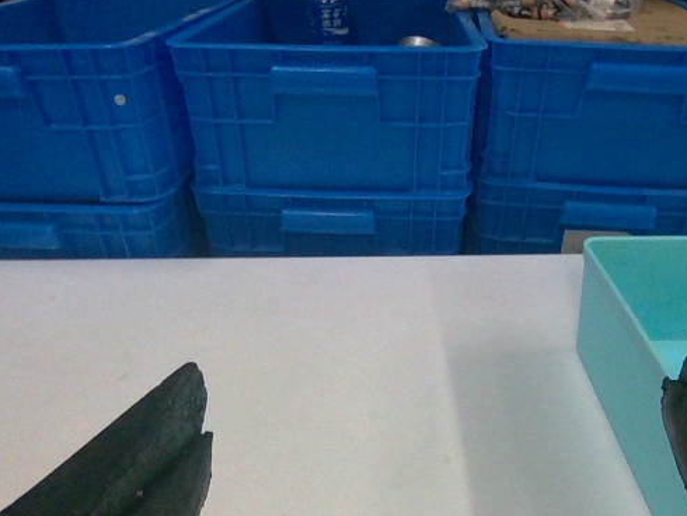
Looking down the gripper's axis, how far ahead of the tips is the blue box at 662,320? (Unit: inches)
11.7 in
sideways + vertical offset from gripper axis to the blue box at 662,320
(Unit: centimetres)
Right 21.6 cm, down 22.6 cm
